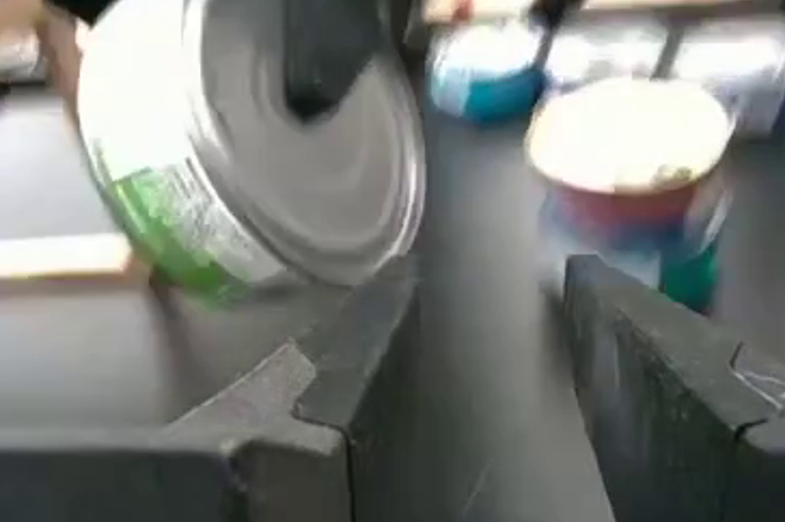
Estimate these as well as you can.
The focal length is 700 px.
* **the can @ <264, 199> lateral side relative to the gripper:** Left
* **the can @ <264, 199> ahead of fingertips along the gripper's axis:** 31 millimetres
